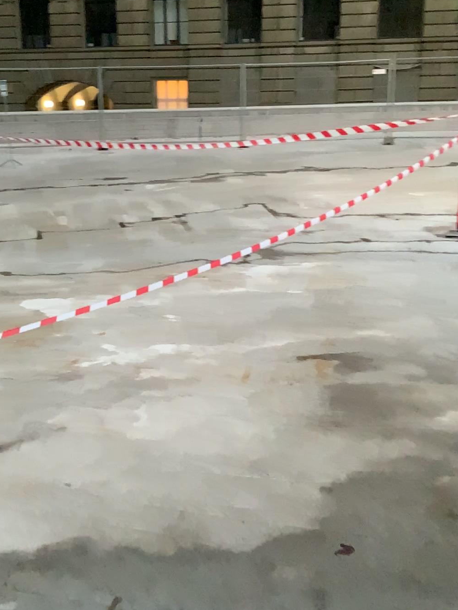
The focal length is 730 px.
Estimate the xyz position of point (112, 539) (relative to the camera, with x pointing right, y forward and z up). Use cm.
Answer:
(-41, 258, -83)

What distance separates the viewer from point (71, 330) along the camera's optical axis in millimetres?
4810

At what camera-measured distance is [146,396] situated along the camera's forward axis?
12.4 feet

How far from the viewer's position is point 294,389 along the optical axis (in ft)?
12.5

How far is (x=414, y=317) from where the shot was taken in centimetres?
486

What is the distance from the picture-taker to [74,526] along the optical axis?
8.74 ft

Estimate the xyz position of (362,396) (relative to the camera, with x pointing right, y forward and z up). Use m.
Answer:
(0.67, 3.70, -0.46)

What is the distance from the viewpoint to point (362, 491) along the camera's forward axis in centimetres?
283

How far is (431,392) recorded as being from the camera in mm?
3705

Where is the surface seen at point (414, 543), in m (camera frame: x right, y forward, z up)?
(0.63, 2.52, -0.81)

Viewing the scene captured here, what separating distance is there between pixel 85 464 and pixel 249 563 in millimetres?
975

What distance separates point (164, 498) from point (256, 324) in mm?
2159

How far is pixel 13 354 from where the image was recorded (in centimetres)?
438

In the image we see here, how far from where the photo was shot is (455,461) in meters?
3.04

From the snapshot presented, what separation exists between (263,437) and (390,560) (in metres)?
0.98
